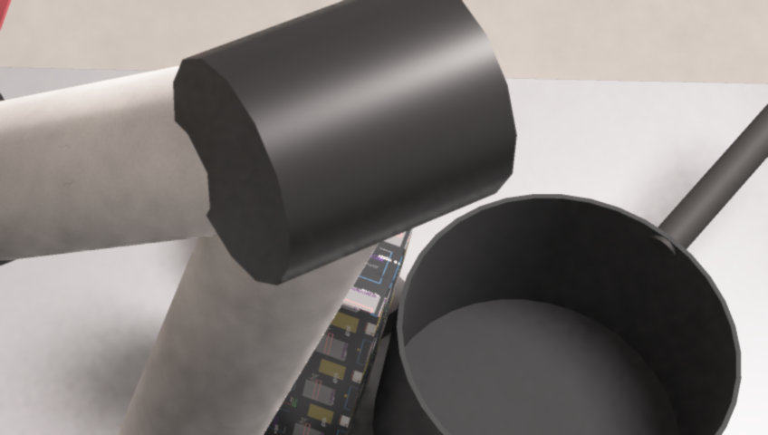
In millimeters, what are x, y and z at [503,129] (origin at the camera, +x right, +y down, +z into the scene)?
(39, -29, 712)

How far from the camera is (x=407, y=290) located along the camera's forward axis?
1227 millimetres

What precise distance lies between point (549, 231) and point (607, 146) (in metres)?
0.163

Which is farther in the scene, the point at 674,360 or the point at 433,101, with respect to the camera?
the point at 674,360

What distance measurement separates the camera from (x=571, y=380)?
134.0 centimetres

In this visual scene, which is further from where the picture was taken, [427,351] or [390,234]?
[427,351]

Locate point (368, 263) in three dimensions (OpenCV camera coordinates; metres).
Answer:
(-0.009, 0.025, 1.167)

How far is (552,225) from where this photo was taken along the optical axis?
130.1 cm

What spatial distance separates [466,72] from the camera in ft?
2.310

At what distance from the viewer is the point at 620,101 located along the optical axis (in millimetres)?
1474

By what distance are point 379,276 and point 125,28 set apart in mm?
1275

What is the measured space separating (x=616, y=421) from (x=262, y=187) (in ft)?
2.224

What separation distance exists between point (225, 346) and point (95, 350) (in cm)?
48.2

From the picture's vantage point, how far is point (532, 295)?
1.364 metres

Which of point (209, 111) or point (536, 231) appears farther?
point (536, 231)

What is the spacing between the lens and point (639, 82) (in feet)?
4.876

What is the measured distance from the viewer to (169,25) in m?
2.394

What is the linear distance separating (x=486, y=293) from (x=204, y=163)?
640 millimetres

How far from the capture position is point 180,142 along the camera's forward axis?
29.00 inches

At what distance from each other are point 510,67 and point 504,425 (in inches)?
45.62

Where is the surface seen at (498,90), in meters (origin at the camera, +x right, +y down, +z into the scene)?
(0.038, -0.042, 0.708)
